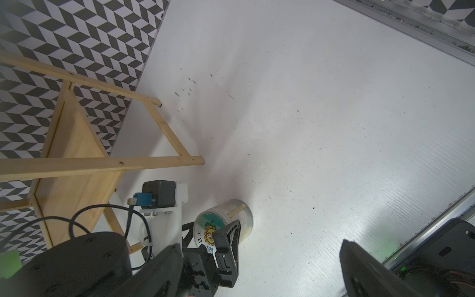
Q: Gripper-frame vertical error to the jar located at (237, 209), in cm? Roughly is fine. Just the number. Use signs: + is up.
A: -13
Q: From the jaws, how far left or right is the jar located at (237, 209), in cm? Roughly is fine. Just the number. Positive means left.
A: 2
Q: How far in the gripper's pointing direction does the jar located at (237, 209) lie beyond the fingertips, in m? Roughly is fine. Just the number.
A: 0.17
